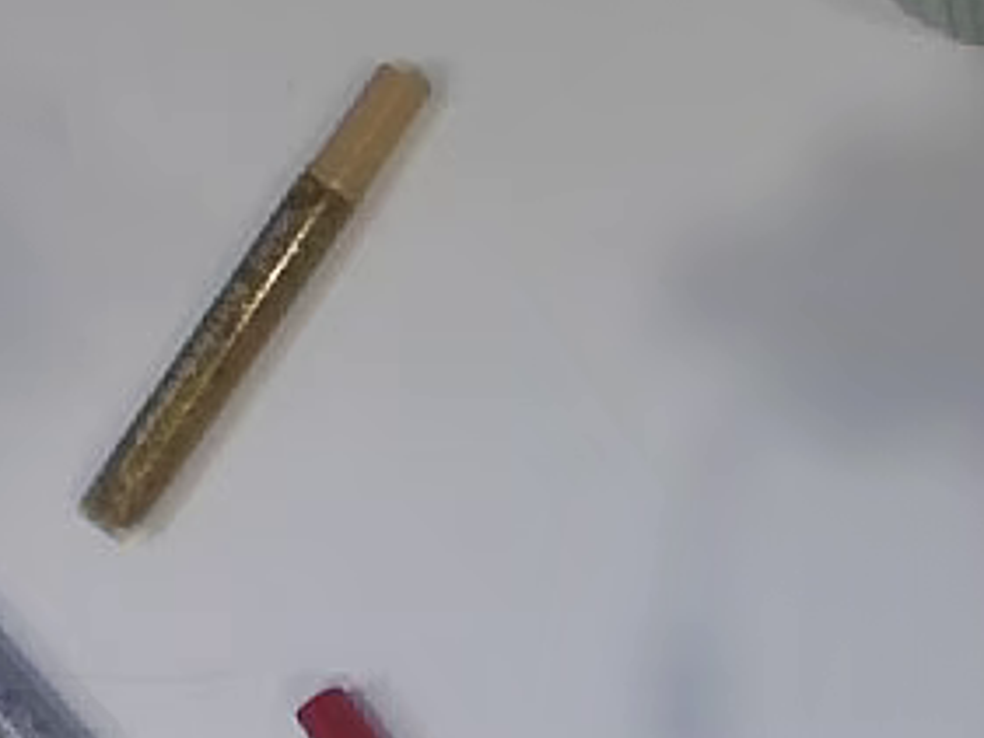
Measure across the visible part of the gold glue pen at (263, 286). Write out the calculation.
Physical size: about 13.1 cm
Endpoints: (104, 525), (409, 68)
Apparent size = sqrt((409 - 104)^2 + (525 - 68)^2) = 549 px
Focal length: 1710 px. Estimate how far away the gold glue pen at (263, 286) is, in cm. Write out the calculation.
Depth = focal length * physical size / apparent size = 1710 * 13.1 / 549 = 40.8 cm
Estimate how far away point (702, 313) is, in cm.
40.4
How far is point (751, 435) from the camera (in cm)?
40.0
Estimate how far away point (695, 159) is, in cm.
40.7
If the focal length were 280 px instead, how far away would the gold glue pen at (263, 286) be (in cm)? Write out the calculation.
Depth = focal length * physical size / apparent size = 280 * 13.1 / 549 = 6.7 cm
